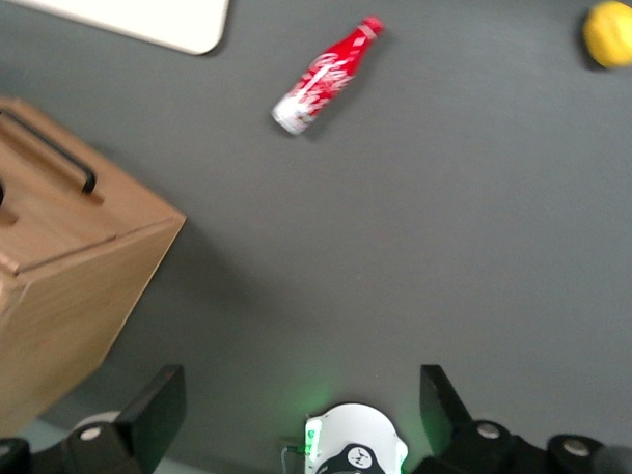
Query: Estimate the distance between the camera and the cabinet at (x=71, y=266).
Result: 0.43 m
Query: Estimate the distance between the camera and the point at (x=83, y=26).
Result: 0.62 m
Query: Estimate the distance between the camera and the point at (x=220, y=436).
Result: 0.80 m
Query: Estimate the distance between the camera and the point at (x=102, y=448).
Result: 0.09 m
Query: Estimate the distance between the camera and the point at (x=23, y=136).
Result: 0.57 m
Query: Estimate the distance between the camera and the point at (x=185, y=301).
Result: 0.73 m
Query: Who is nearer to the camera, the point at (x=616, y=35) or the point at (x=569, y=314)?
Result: The point at (x=616, y=35)
